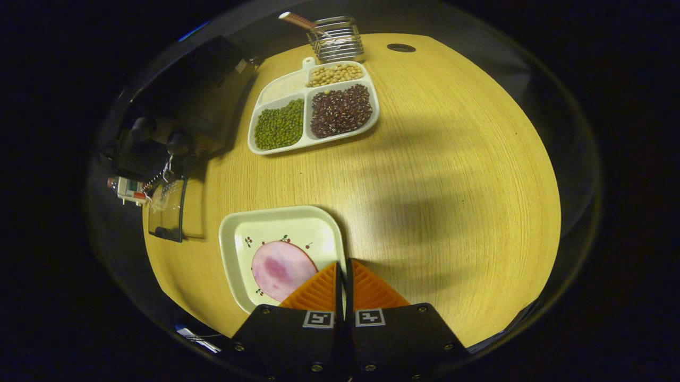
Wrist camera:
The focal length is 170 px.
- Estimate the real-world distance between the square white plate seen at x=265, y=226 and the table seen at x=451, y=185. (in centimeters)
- 19.0 cm
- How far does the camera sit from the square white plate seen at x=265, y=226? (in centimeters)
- 16.5 cm
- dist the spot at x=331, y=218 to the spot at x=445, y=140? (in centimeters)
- 14.1 cm
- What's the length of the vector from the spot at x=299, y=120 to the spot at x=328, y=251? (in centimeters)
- 15.6 cm
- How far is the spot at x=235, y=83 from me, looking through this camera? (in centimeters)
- 18.7 cm
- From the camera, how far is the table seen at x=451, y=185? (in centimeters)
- 13.4 cm
